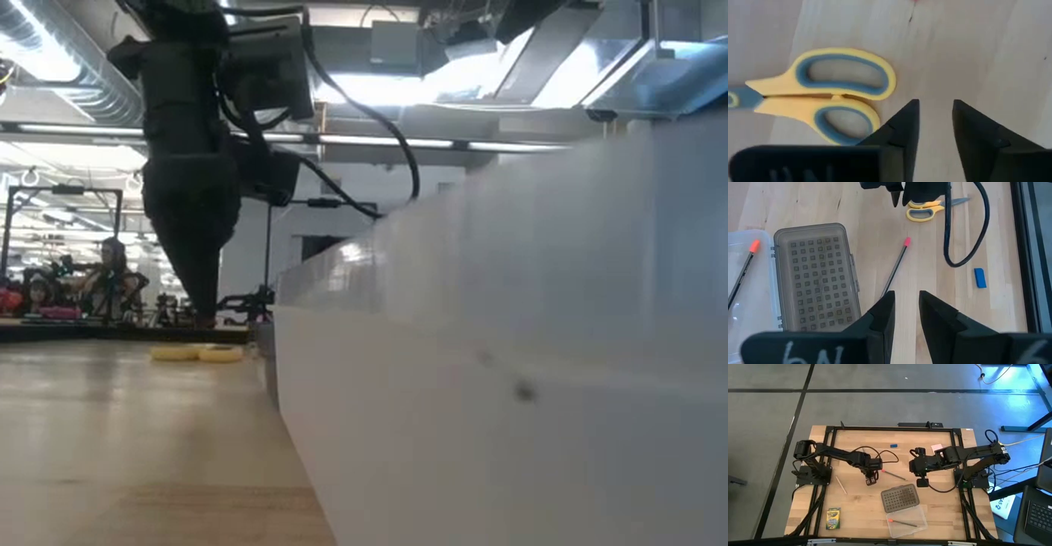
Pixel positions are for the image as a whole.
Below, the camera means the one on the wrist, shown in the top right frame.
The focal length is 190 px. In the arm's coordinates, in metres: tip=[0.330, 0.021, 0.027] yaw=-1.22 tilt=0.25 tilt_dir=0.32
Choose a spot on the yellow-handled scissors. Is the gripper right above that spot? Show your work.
Yellow-handled scissors: pixel (791, 85)
Going straight down, the gripper lands at: (932, 97)
Gap right in the image ≈ -0.101 m
Gap up in the image ≈ 0.009 m
Image right, in the arm's axes = (cos(yaw), sin(yaw)) = (cos(-1.22), sin(-1.22)) = (0.344, -0.939)
Image up, in the arm's axes = (-sin(yaw), cos(yaw)) = (0.939, 0.344)
Move = gap right · image right + gap up · image up = -0.101 · (0.344, -0.939) + 0.009 · (0.939, 0.344) = (-0.026, 0.098) m
New position = tip + move = (0.330, 0.021) + (-0.026, 0.098) = (0.304, 0.119) m
Length of the move = √((-0.026)² + 0.098²) = 0.101 m
Lined up (within 0.02 m)? 0.101 ≥ 0.02, so no
